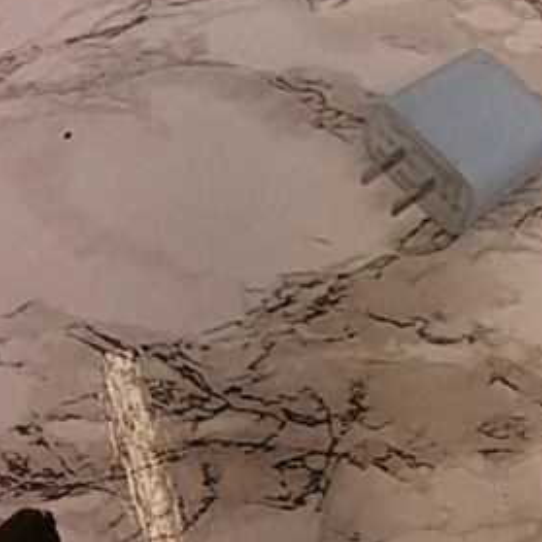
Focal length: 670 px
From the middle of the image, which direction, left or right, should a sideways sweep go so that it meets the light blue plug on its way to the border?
right
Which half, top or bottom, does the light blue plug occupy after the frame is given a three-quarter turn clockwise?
top
